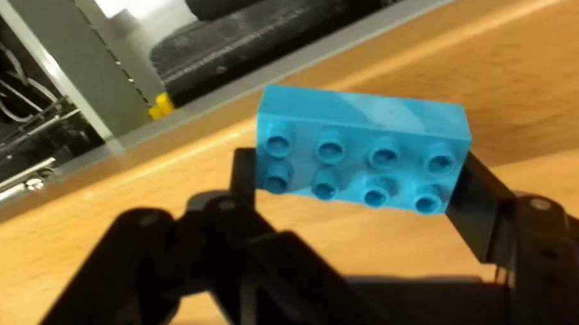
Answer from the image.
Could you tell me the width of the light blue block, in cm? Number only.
3.5
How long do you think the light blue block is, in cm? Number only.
6.2
